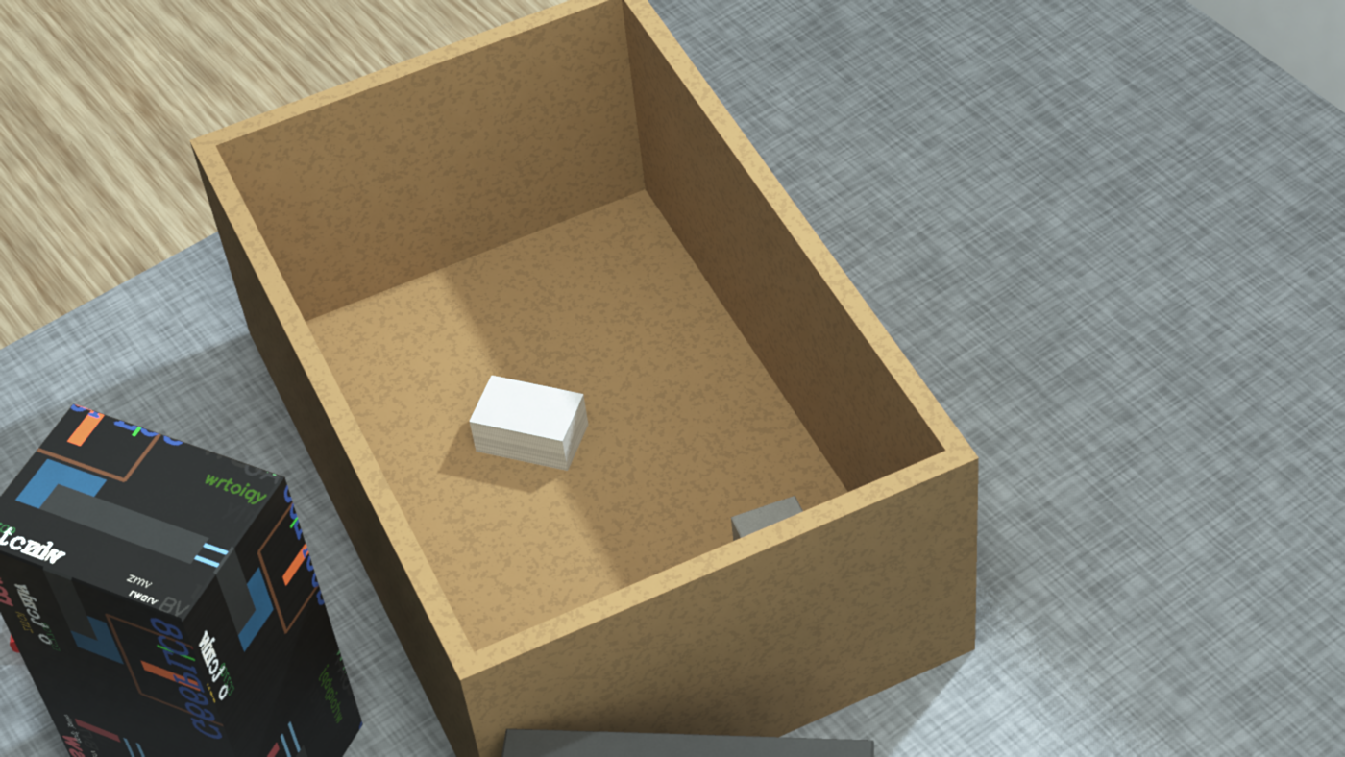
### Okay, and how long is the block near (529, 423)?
4.6 centimetres.

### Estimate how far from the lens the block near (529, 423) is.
105.6 centimetres.

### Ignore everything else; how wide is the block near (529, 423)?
3.3 centimetres.

